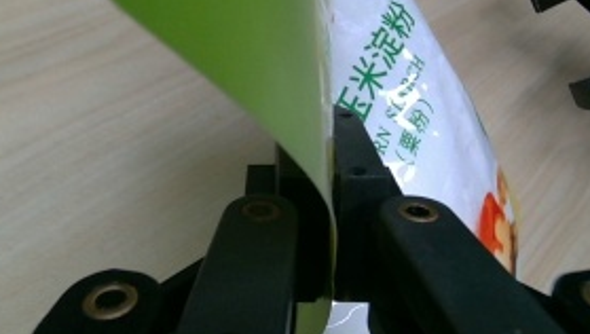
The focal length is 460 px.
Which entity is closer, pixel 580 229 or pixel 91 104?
pixel 91 104

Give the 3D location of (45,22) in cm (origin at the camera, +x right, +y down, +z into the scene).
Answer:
(-11.2, -6.5, 19.8)

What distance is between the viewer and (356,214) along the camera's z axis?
0.276ft

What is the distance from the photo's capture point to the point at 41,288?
0.499 feet

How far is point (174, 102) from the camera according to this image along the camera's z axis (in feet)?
0.67

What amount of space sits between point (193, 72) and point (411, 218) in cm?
16.4

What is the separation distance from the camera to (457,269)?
64 millimetres

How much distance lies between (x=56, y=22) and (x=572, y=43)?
14.94 inches

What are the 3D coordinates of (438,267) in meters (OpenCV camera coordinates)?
(0.020, 0.014, 0.064)

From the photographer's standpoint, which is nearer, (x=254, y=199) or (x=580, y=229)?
(x=254, y=199)

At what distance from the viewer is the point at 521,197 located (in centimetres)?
26.2

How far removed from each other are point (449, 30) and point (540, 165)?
10.8 cm

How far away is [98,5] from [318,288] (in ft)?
0.62

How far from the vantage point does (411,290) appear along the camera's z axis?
66 millimetres

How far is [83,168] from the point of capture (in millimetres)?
175

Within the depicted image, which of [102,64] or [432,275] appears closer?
[432,275]

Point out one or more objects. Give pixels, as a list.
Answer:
- bag [256,24]

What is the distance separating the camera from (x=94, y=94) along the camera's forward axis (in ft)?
0.63
